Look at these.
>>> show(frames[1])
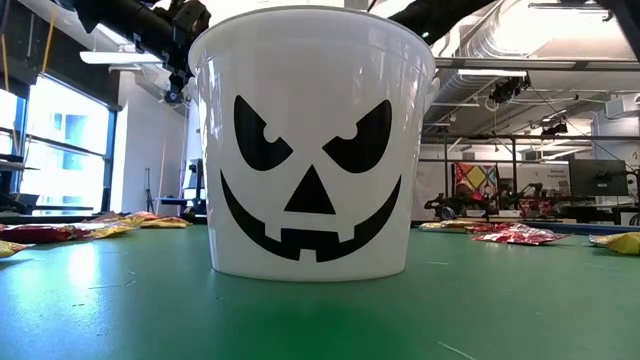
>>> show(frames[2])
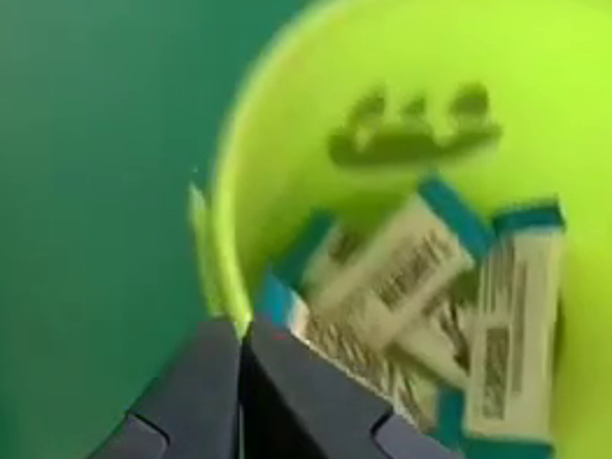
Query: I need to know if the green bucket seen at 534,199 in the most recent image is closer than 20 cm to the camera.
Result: nope
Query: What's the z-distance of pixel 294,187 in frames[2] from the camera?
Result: Roughly 25.7 cm.
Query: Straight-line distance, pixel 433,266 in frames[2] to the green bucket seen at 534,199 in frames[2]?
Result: 4.1 cm
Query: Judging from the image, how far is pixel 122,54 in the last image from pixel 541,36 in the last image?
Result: approx 16.7 cm
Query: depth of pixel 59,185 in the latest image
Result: That's 28.5 cm.
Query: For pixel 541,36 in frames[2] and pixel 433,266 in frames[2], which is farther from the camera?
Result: pixel 433,266 in frames[2]
